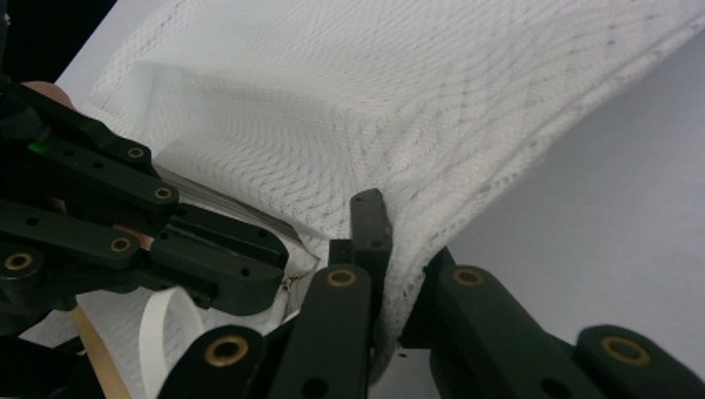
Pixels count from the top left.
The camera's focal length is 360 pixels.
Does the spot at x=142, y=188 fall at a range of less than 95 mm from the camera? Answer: Nope.
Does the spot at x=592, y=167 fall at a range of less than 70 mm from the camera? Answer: Nope.
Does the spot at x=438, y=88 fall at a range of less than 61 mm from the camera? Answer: Nope.
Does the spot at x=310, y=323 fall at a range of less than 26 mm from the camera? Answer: Nope.
